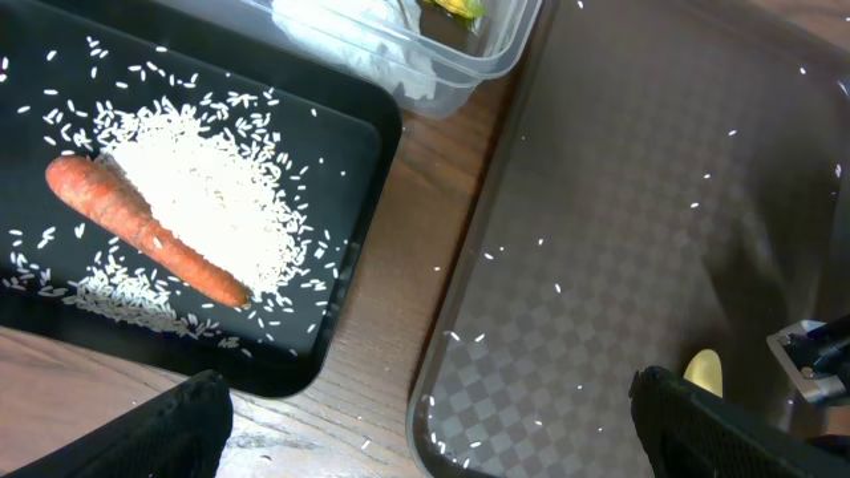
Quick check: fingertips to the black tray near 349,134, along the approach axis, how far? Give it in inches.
roughly 8.6 in

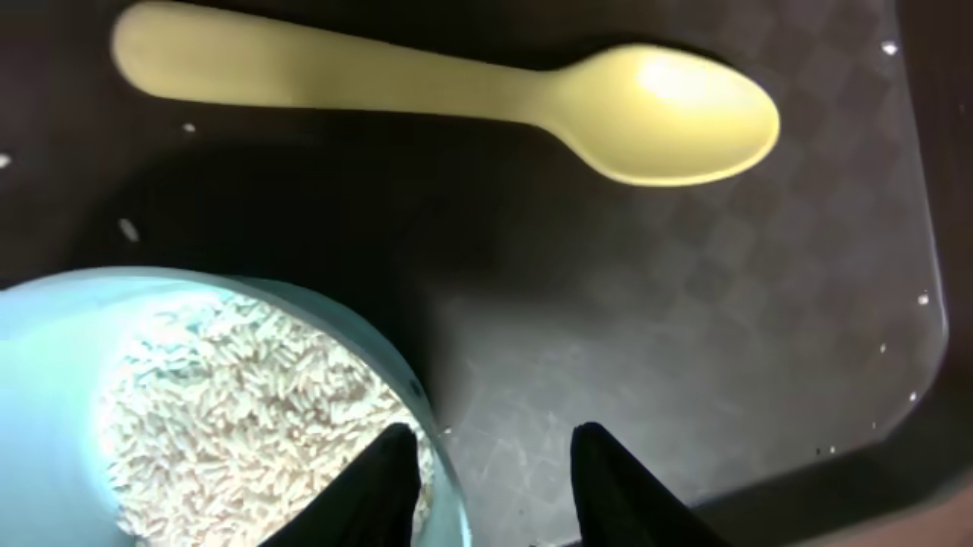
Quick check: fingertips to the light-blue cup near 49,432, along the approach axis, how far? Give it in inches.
roughly 0.6 in

